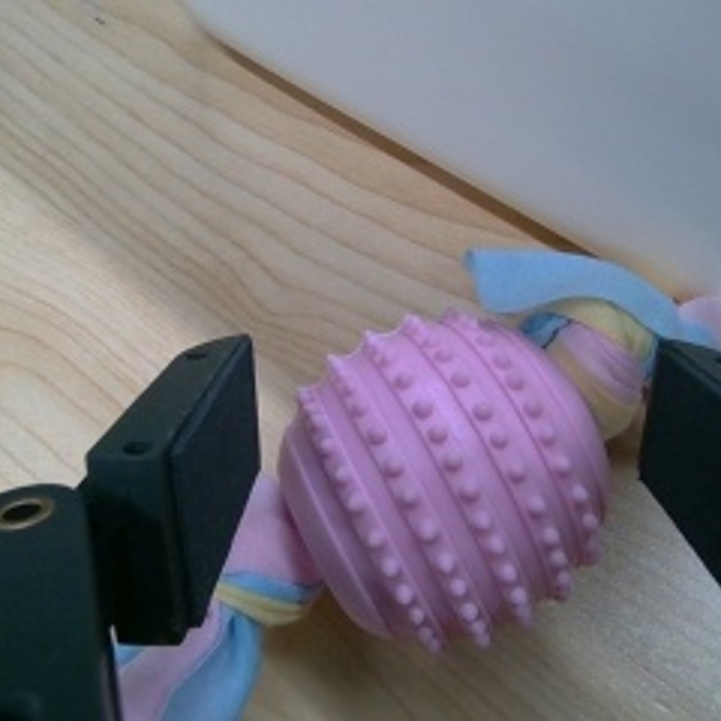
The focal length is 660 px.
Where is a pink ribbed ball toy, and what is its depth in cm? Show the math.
Position in the image: (446, 473)
Endpoints: (366, 337), (527, 619)
Span in pixels = sqrt((527 - 366)^2 + (619 - 337)^2) = 325 px
Real span: about 5.1 cm
Depth = focal length * real span / span in pixels = 660 * 5.1 / 325 = 10.4 cm
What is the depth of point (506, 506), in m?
0.098
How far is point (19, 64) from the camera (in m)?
0.217
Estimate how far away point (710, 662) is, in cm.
12.8
